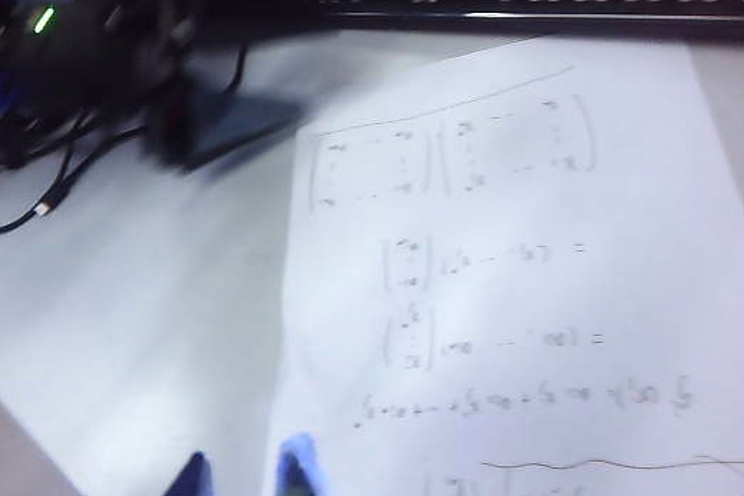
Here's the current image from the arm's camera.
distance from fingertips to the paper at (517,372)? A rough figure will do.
21 cm
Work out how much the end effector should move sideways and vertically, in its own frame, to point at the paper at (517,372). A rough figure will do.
right: 10 cm, then down: 12 cm
